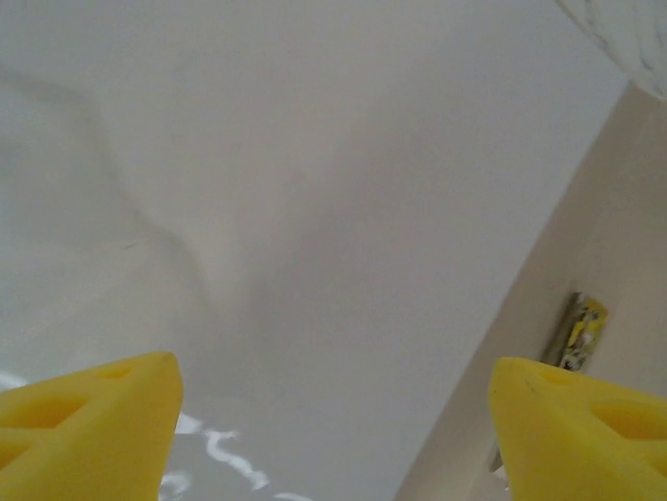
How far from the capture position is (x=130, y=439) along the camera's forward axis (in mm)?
74

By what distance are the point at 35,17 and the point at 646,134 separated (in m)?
0.265

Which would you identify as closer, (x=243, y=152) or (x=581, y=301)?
(x=243, y=152)

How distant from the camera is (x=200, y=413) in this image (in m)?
0.150

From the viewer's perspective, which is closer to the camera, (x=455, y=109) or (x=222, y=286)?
(x=222, y=286)

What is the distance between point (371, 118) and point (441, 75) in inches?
1.42

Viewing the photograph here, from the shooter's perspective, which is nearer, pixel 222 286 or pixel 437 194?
pixel 222 286

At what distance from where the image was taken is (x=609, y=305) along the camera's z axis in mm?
215

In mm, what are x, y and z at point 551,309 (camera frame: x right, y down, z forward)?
(109, 30, 201)

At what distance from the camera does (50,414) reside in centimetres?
7.1

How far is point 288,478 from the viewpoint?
0.542 ft

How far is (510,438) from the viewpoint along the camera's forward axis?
8.5 centimetres

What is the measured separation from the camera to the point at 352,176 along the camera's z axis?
157 millimetres

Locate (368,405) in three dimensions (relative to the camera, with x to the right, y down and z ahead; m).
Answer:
(0.015, 0.067, 0.173)

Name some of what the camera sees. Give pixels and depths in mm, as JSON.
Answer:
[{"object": "folder", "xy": [586, 332], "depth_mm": 210}]

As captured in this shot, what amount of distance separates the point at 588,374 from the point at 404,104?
174 millimetres

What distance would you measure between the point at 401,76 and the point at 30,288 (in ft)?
0.488

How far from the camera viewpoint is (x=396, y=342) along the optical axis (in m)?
0.174
